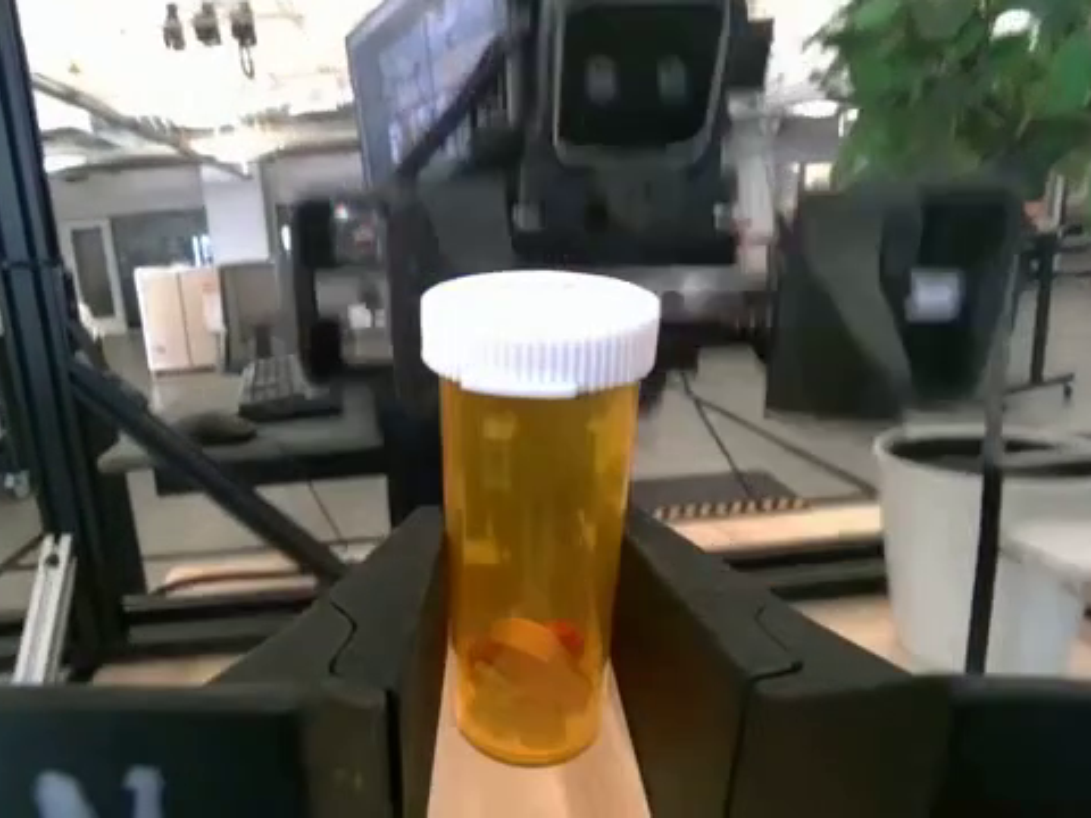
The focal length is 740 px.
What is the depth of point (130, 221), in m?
4.415
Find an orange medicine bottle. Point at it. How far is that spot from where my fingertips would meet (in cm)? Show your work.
Where the fingertips would meet: at (518, 538), depth ≈ 10.9 cm
Orange medicine bottle: at (537, 337), depth ≈ 6.9 cm
Forward = object depth - fingertip depth = 6.9 - 10.9 = -4.0 cm
Right of the fingertips ≈ -0.2 cm
Down from the fingertips ≈ -2.6 cm
Total distance = sqrt(forward^2 + right^2 + down^2) = sqrt((-4.0)^2 + (-0.2)^2 + (-2.6)^2) = 4.8 cm
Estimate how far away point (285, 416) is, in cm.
105.3
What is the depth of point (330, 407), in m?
1.068
